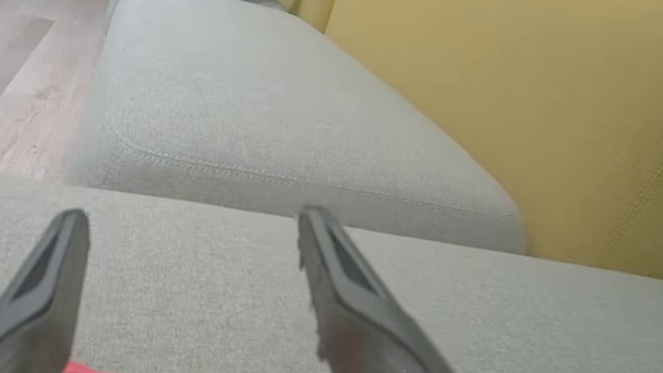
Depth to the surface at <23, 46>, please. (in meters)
1.625
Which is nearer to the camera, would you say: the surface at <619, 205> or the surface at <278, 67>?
surface at <619, 205>
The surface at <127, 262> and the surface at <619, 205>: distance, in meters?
0.604
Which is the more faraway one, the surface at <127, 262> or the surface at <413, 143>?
surface at <413, 143>
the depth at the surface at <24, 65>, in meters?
1.473
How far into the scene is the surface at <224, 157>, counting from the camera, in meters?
0.570
